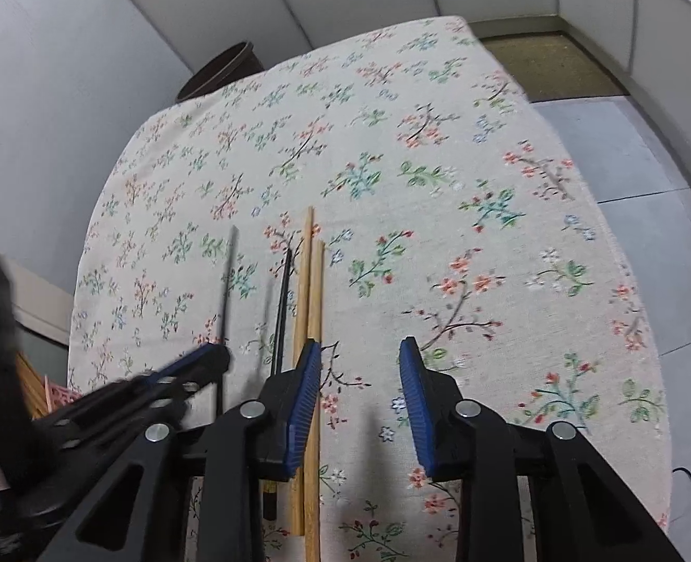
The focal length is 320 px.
**Can you tell how far the surface at (379, 408) is from the camera? I need it in cm.**
~17.3 centimetres

**So which is further, the surface at (611, 115) or the surface at (91, 353)?**
The surface at (611, 115)

**Which would the camera see as farther away: the surface at (589, 102) or the surface at (115, 396)?**
The surface at (589, 102)

